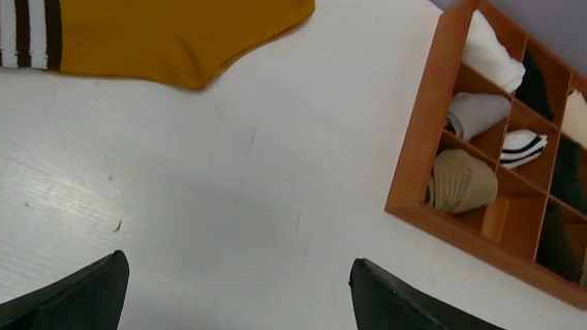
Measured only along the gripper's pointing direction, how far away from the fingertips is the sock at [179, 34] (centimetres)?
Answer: 27.1 cm from the fingertips.
